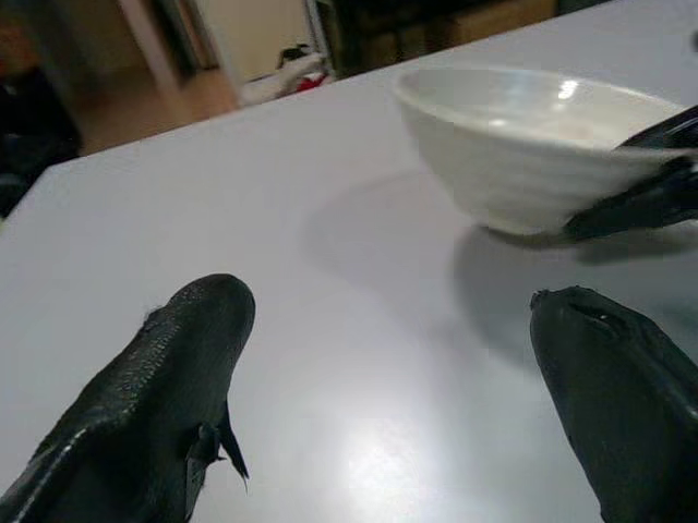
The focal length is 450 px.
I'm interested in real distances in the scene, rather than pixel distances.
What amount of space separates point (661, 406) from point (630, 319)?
1.6 centimetres

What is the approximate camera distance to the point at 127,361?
6.6cm

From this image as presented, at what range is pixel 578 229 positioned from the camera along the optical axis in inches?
7.77

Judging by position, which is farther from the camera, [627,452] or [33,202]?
[33,202]

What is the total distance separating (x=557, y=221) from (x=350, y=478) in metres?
0.148

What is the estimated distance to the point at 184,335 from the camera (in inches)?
2.84

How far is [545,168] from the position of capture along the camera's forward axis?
0.176m

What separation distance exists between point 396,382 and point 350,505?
61 millimetres

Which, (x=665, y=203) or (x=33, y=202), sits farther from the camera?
(x=33, y=202)

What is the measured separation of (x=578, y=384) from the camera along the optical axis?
0.266 feet

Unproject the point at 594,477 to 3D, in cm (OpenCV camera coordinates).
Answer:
(4.2, 3.7, 7.7)

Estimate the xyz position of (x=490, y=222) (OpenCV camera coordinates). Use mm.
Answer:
(71, -21, 231)

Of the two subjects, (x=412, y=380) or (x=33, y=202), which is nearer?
(x=412, y=380)

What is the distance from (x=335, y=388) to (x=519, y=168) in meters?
0.136

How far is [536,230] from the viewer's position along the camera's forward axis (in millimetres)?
221

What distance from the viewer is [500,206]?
21.0 cm

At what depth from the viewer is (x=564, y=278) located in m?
0.254
